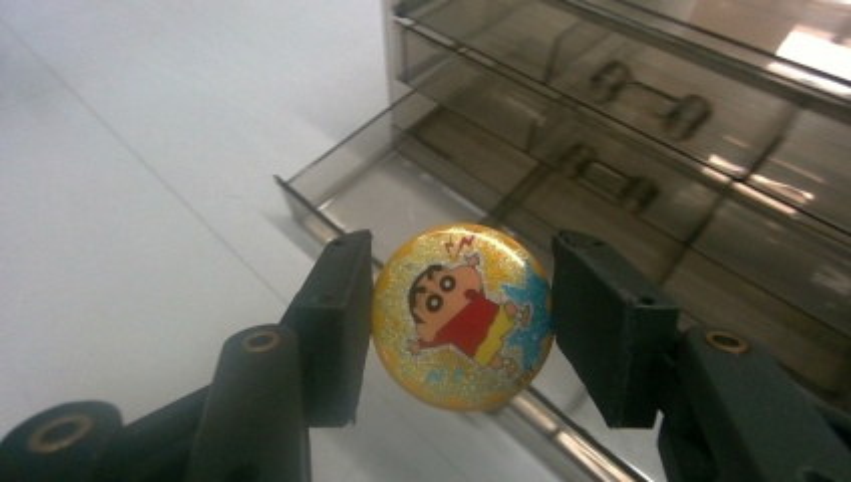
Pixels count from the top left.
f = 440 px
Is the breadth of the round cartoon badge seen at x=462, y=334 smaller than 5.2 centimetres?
Yep.
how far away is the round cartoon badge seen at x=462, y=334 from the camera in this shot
Around 8 centimetres.
